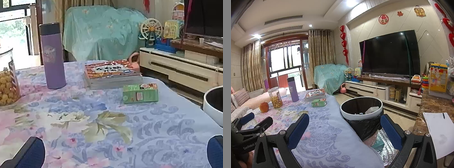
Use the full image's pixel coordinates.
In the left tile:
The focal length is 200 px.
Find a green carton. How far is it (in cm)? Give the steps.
Pixel: (140, 93)
Opposite edges: (122, 94), (158, 92)
Apparent size = sqrt((158 - 122)**2 + (94 - 92)**2) = 36 px
Real size ~ 8.3 cm
Depth = focal length * real size / apparent size = 200 * 8.3 / 36 = 46.1 cm
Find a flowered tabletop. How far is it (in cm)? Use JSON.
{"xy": [91, 150], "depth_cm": 30.2}
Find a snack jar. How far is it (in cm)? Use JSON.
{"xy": [0, 76], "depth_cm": 44.4}
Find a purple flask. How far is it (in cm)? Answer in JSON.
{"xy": [53, 56], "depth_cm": 53.2}
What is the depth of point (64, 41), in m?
2.45
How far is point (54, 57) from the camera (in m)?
0.54
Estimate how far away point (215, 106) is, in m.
0.46
